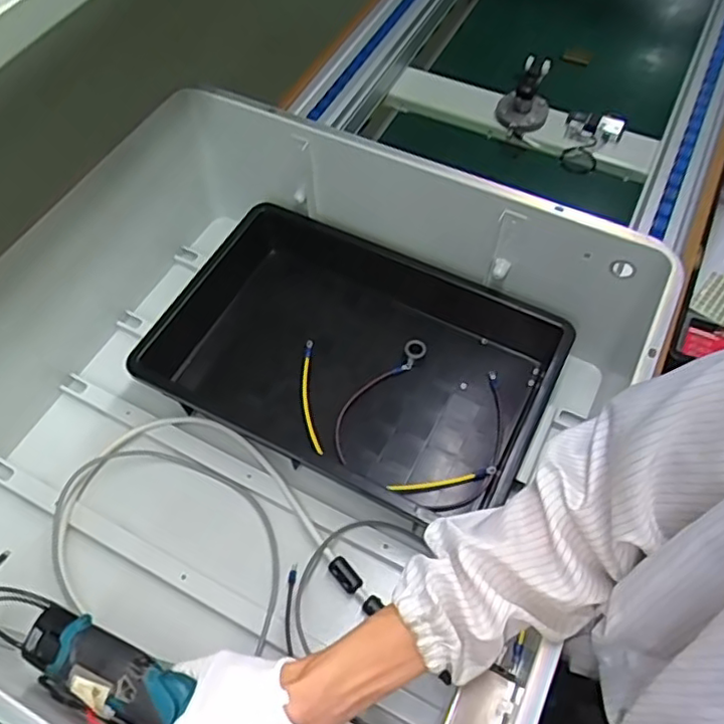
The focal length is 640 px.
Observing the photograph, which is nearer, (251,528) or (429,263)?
(251,528)

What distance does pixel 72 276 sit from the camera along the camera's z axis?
83.0 cm

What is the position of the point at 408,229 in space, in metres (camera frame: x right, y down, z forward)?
(0.057, -0.162, 0.783)

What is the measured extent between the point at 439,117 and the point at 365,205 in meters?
0.69

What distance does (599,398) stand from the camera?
80.8 centimetres

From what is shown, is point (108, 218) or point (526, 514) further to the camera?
point (108, 218)

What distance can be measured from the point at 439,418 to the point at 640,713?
417mm

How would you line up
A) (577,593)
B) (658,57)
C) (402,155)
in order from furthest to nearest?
(658,57)
(402,155)
(577,593)

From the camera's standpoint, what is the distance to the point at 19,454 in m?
0.75

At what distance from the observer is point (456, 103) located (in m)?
1.35

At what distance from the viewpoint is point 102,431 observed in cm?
76.8

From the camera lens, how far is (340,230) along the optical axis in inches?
32.13

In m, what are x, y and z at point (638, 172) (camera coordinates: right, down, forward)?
(0.522, -0.359, 1.206)

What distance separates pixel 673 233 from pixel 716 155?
196 millimetres

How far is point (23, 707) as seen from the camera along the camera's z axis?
0.43 m

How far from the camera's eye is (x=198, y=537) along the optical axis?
700 mm

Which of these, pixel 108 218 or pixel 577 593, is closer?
pixel 577 593

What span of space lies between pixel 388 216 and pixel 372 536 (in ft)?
1.24

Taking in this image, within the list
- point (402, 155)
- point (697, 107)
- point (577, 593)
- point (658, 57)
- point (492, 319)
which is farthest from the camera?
point (658, 57)

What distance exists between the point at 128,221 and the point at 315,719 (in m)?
0.67

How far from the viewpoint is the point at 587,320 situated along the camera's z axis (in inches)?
29.34

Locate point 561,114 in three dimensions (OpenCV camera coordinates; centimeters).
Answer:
(41.0, -51.0, 131.1)

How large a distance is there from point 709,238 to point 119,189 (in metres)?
0.92
